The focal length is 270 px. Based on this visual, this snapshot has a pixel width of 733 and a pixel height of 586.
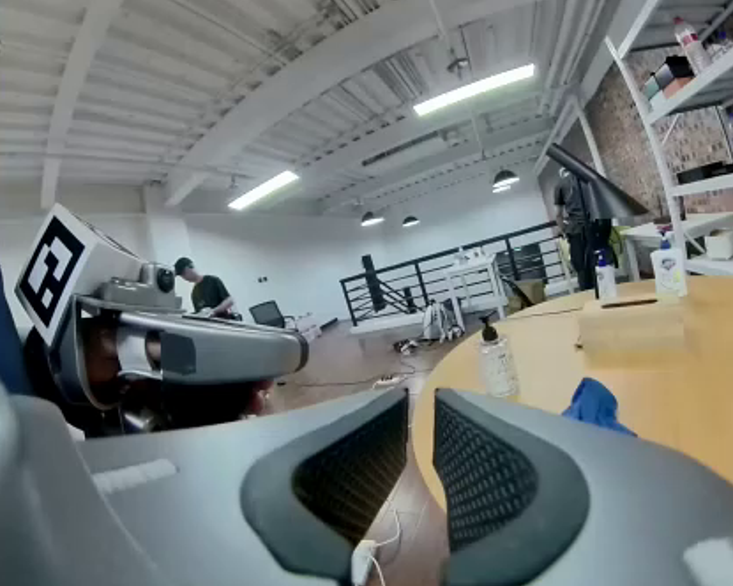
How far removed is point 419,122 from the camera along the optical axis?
3.17 meters

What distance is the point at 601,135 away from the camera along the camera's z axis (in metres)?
2.07

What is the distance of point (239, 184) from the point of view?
3959mm

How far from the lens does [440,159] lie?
14.007 feet

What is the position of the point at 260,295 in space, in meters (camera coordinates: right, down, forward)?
(-1.783, 0.063, 4.528)

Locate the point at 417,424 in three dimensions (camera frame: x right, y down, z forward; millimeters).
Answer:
(94, 266, 510)

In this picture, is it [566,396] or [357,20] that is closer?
[566,396]

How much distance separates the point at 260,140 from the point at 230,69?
130.7 cm

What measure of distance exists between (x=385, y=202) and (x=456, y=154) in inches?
62.76

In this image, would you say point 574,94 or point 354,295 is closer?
point 574,94

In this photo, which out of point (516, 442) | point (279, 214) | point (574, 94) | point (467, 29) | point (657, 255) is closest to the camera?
point (516, 442)

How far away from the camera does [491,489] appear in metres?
0.07

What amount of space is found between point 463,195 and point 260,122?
3570 mm

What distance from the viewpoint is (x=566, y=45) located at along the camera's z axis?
4.590 ft

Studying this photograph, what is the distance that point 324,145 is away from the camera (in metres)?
3.54

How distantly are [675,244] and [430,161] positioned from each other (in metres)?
4.14

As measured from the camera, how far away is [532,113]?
3124 mm

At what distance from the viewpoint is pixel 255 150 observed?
3148mm

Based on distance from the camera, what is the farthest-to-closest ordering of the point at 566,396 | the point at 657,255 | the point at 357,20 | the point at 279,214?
1. the point at 279,214
2. the point at 357,20
3. the point at 657,255
4. the point at 566,396

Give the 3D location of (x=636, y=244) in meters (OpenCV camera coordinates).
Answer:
(2.178, -0.345, 1.468)

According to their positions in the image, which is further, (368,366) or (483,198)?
(483,198)

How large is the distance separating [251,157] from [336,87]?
161.5cm

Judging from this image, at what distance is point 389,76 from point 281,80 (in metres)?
1.12
